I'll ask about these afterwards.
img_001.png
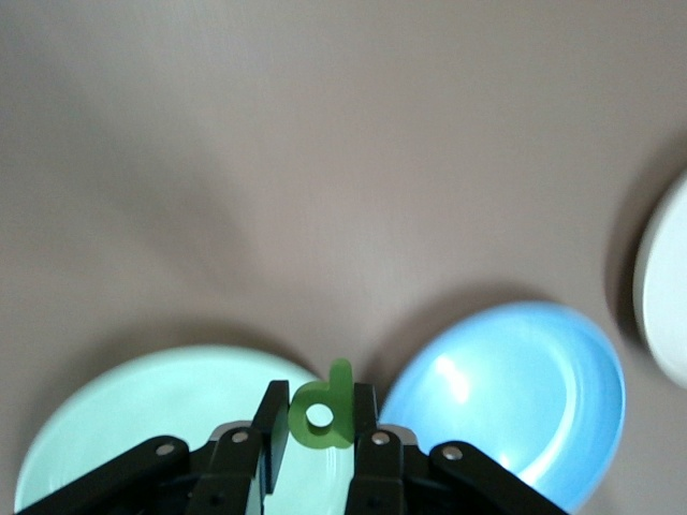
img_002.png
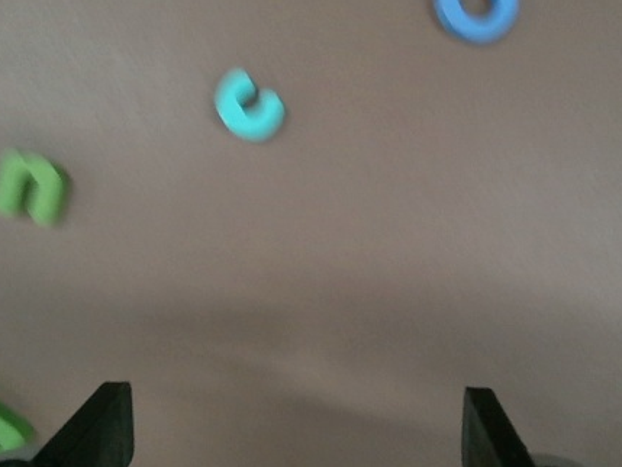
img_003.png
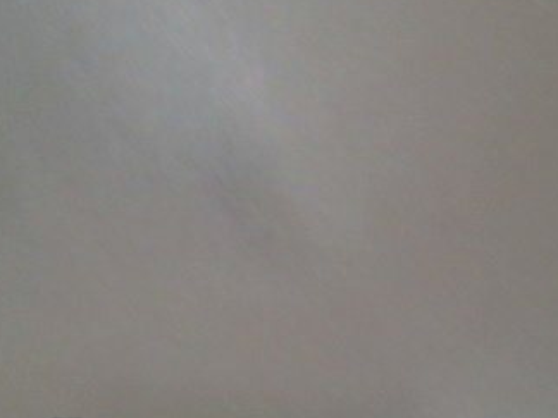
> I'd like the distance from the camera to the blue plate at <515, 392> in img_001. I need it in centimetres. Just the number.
30.3
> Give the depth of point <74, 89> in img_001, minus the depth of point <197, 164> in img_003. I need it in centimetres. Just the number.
-7.1
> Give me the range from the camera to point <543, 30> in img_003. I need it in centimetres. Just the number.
28.4
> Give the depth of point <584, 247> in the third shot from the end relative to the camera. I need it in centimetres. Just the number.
29.6
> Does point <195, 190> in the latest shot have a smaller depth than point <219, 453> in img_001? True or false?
false
